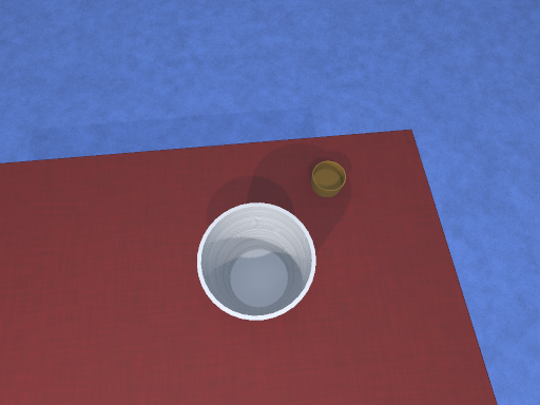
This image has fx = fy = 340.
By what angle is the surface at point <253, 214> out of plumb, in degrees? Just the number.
9
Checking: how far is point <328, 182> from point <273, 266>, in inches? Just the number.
4.3
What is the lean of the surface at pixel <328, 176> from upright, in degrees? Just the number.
89
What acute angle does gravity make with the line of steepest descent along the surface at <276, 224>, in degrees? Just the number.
9
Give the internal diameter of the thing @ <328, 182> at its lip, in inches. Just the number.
1.3
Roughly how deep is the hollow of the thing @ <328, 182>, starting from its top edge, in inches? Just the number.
0.6
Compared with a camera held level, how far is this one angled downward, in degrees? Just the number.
68
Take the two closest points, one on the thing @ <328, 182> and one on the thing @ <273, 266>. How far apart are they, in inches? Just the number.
2.9
